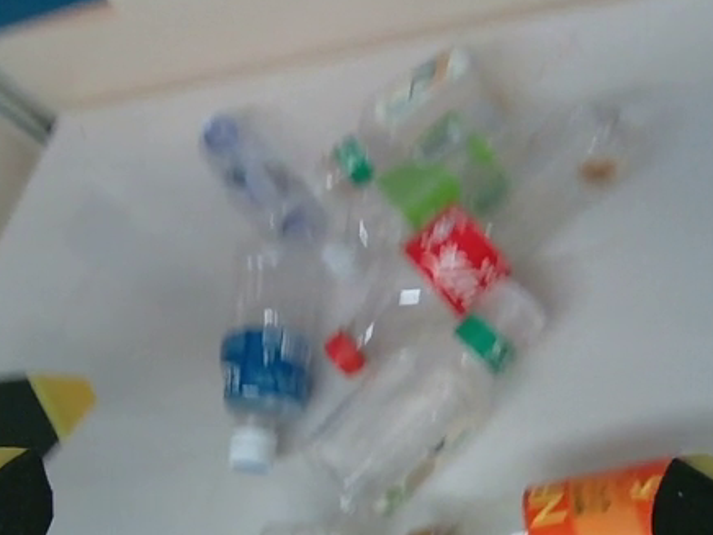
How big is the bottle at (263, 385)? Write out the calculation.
True size ≈ 17.2 cm
Edge pixels: (253, 471), (281, 242)
Size in the image = √((281 - 253)² + (471 - 242)²) = 231 px
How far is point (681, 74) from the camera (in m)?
0.45
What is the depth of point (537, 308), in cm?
38.0
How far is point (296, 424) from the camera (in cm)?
45.6
